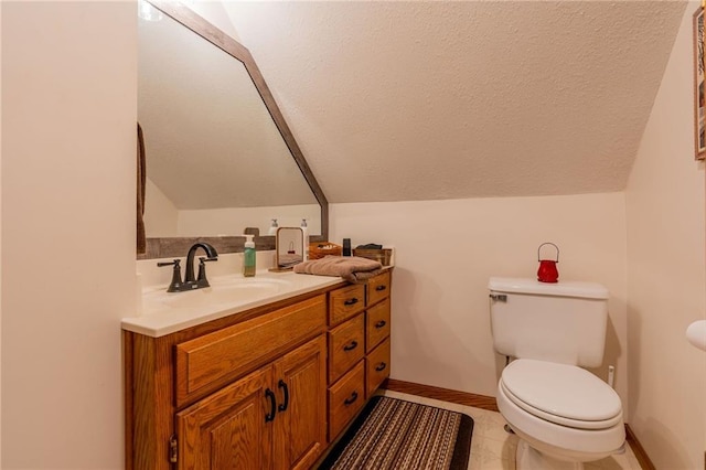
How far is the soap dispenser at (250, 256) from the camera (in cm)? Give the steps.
Edges: (249, 234), (249, 277)
Physical size ≈ 20.3 cm
Size in the image = 277 - 234 = 43 px
Focal length ≈ 310 px
Distance from the camera = focal length * physical size / size in the image = 310 * 20.3 / 43 = 146.3 cm
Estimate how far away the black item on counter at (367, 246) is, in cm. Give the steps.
Edges: (356, 246), (382, 246)
Physical size ≈ 17.0 cm
Size in the image = 382 - 356 = 26 px
Distance from the camera = focal length * physical size / size in the image = 310 * 17.0 / 26 = 202.7 cm
